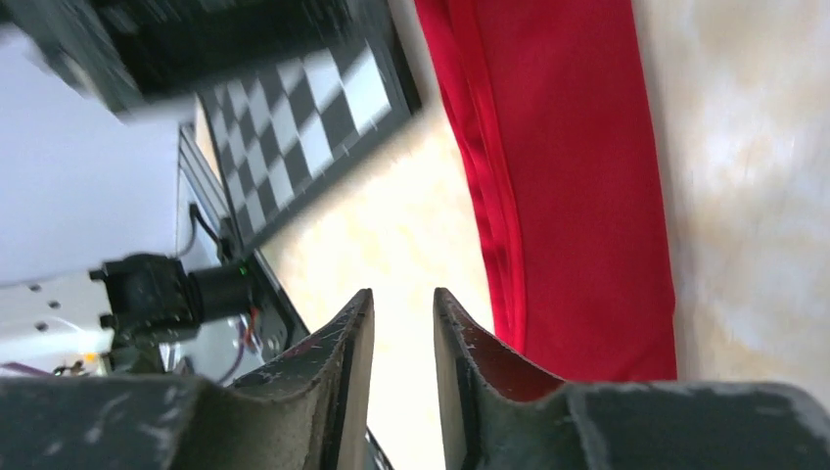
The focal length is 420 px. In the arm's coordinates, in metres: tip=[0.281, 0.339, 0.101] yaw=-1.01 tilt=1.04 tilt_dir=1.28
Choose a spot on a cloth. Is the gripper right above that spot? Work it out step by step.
Cloth: at (537, 58)
Spot straight below the gripper: (525, 265)
Gap right in the picture ≈ 0.006 m
Gap up in the picture ≈ 0.090 m
Picture right, in the arm's axes = (cos(yaw), sin(yaw)) = (cos(-1.01), sin(-1.01)) = (0.532, -0.847)
Picture up, in the arm's axes = (-sin(yaw), cos(yaw)) = (0.847, 0.532)
Move = gap right × picture right + gap up × picture up = 0.006 × (0.532, -0.847) + 0.090 × (0.847, 0.532) = (0.079, 0.043) m
Goal = tip + move = (0.281, 0.339) + (0.079, 0.043) = (0.360, 0.382) m
Distance to move = √(0.079² + 0.043²) = 0.090 m
Lined up (within 0.02 m)? 0.090 ≥ 0.02, so no
